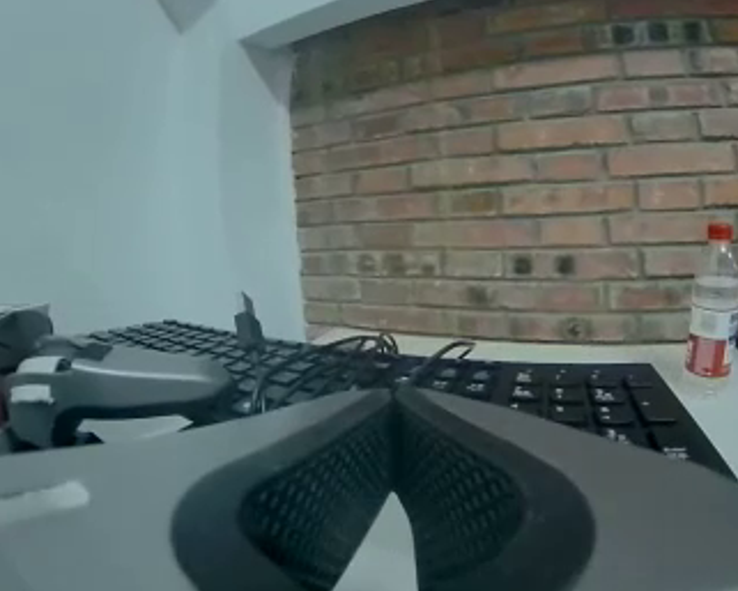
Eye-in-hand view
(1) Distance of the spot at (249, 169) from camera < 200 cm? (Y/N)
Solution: Y
